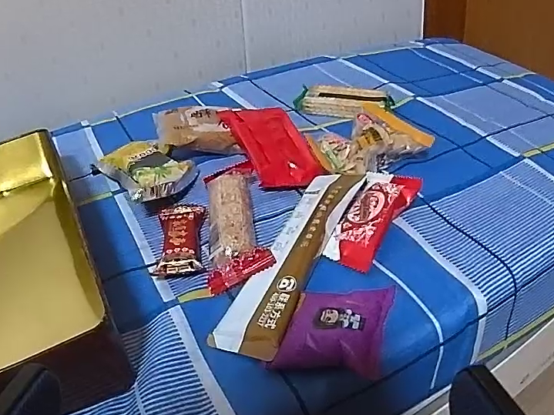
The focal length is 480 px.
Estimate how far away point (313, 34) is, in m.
0.677
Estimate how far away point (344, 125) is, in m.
0.475
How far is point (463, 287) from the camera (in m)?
0.285
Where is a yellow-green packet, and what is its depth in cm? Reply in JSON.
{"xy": [149, 169], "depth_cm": 36.4}
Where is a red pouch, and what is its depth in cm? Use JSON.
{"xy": [274, 148], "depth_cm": 40.1}
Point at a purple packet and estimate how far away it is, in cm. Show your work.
Pixel: (338, 329)
Edges: (328, 368), (335, 292)
Apparent size = √((335 − 328)² + (368 − 292)²) = 76 px
Physical size ≈ 4.1 cm
Distance = focal length × physical size / apparent size = 480 × 4.1 / 76 = 25.9 cm
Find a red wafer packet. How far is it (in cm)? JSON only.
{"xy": [373, 217], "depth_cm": 32.5}
